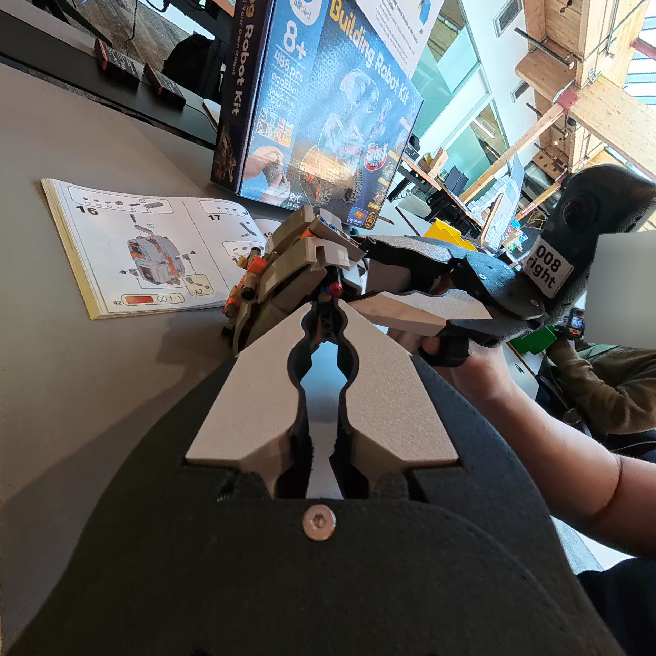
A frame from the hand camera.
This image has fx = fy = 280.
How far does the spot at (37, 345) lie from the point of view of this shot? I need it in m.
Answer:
Around 0.146 m.
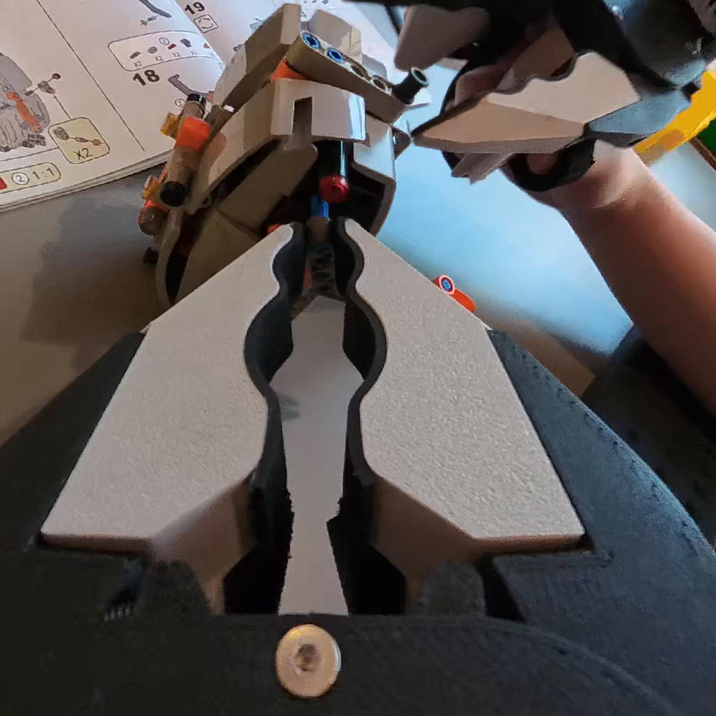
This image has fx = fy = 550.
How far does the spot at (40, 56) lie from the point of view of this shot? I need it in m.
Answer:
Around 0.221 m.
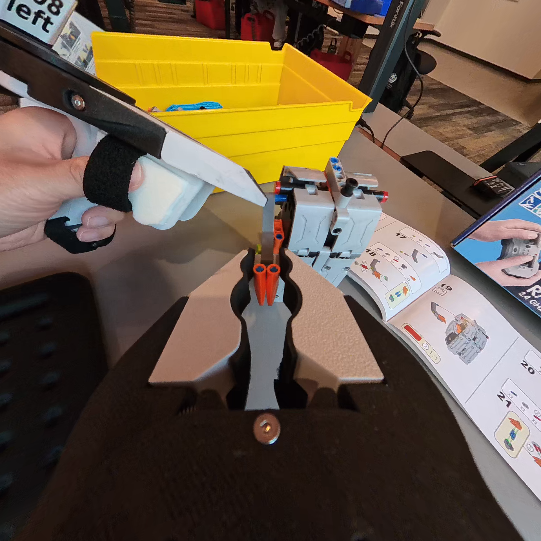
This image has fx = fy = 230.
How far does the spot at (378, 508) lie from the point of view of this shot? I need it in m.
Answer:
Around 0.040 m.
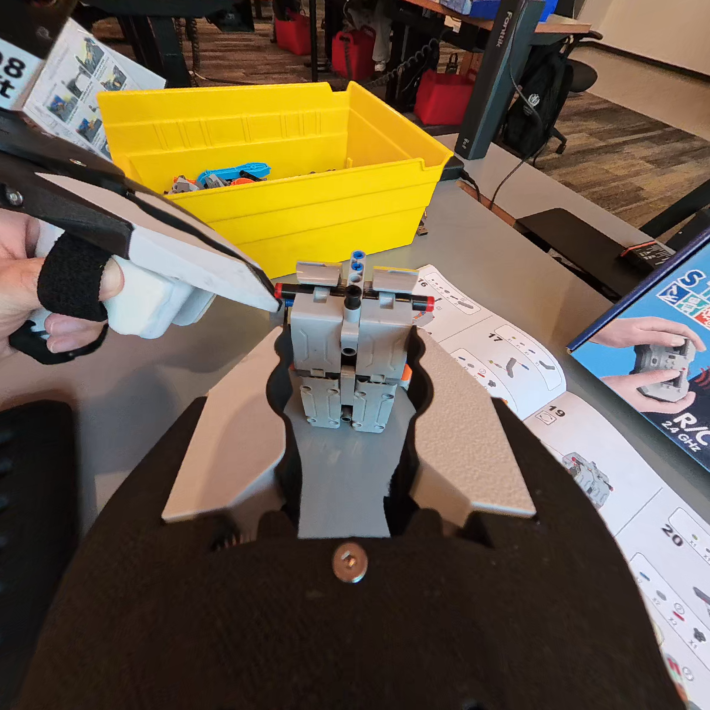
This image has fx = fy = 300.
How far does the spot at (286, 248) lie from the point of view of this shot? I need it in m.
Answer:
Around 0.282 m.
